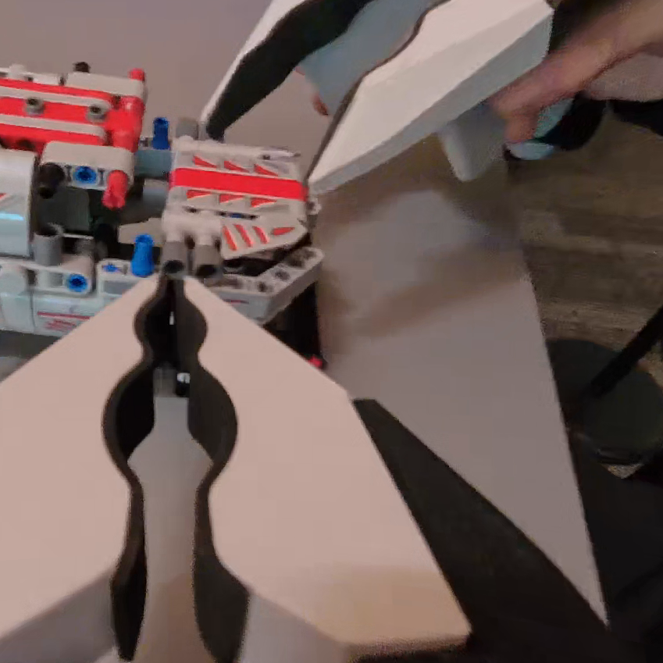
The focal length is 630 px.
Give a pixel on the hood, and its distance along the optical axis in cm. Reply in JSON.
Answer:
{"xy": [237, 184], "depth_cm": 17.4}

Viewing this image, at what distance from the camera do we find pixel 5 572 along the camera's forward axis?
0.206 ft

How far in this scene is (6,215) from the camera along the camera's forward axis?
0.136 m

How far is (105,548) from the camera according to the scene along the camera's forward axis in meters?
0.068

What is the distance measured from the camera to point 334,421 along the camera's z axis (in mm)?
96

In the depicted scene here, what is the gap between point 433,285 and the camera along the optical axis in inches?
10.53

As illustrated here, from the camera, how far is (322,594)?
2.75 inches

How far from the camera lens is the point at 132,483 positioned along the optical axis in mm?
77
